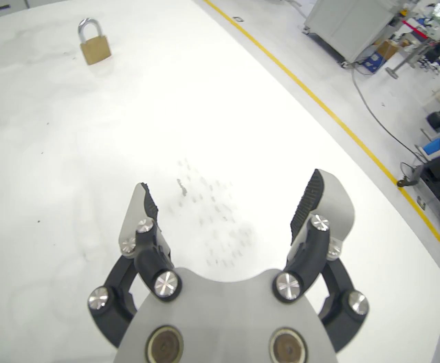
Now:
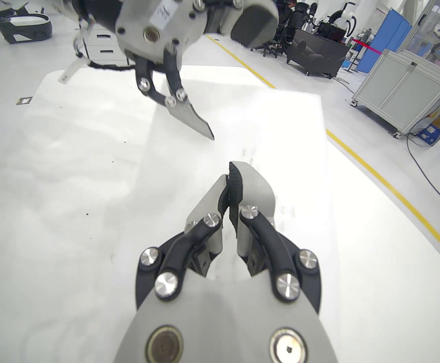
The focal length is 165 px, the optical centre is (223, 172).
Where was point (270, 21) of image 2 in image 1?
out of view
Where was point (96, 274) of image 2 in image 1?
[76, 275]
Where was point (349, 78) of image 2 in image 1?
[301, 0]
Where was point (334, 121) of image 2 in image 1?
[287, 53]
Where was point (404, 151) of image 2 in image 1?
[349, 81]
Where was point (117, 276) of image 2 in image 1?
[98, 271]
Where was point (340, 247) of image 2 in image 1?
[292, 191]
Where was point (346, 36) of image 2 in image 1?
out of view
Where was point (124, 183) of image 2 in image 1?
[69, 175]
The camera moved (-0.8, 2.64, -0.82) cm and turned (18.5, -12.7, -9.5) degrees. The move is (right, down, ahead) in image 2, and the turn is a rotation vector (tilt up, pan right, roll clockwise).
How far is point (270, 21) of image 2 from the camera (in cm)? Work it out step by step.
Match in image 1: out of view, so can't triangulate
Depth ≈ 14.4 cm
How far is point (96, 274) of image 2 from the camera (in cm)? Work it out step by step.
Match in image 1: (76, 275)
Lens distortion: too large to triangulate
Depth ≈ 15.2 cm
